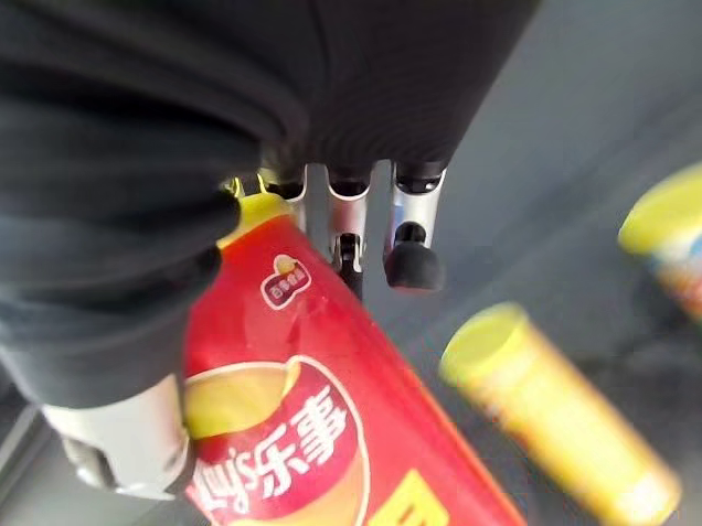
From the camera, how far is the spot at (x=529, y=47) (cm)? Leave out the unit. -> 35.5
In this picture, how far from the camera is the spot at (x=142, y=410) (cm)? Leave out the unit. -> 6.4
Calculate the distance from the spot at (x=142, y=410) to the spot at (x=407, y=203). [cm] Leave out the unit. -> 10.0
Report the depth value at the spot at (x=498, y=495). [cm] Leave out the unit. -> 10.5
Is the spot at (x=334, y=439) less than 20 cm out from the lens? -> yes
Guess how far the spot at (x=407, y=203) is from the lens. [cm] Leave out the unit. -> 12.7
